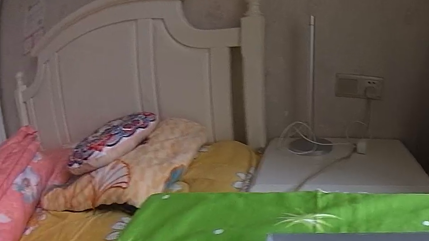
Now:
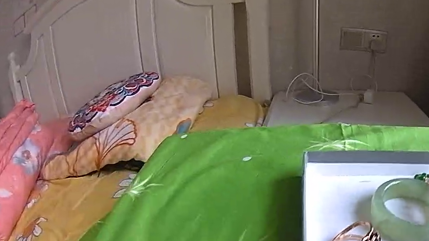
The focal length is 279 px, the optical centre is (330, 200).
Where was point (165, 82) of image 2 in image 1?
[162, 124]
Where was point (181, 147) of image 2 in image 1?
[160, 211]
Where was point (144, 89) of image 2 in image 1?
[140, 131]
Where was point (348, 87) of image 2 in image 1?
[343, 134]
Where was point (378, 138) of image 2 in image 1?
[353, 210]
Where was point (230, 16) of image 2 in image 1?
[227, 60]
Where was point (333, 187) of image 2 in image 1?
out of view
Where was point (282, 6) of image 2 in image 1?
[277, 51]
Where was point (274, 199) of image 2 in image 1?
out of view
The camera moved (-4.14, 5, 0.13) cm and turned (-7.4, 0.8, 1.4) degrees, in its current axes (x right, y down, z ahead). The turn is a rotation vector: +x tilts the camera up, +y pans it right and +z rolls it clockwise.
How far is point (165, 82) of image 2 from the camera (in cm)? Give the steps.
Match in image 1: (162, 124)
Lens distortion: too large to triangulate
Depth by eye: about 80.7 cm
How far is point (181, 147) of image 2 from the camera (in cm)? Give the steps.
Match in image 1: (160, 211)
Lens distortion: too large to triangulate
Depth by eye: about 35.6 cm
